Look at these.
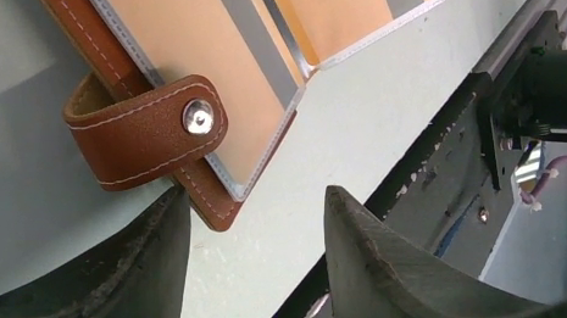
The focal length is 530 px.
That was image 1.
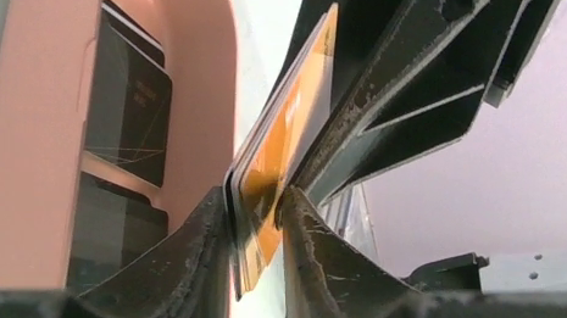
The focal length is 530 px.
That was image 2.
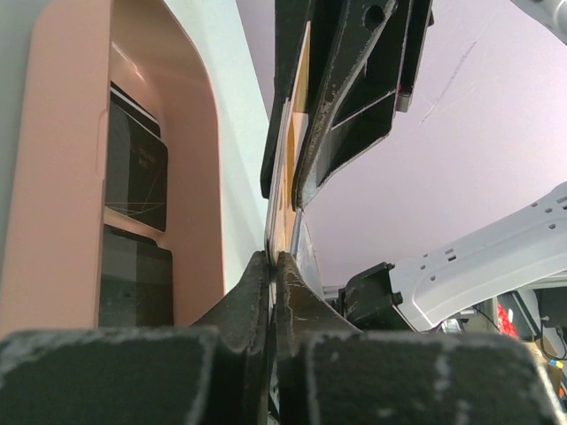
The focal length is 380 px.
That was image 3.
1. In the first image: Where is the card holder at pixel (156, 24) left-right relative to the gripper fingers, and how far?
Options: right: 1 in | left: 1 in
left: 1 in
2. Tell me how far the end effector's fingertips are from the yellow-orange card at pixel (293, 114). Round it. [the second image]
1 in
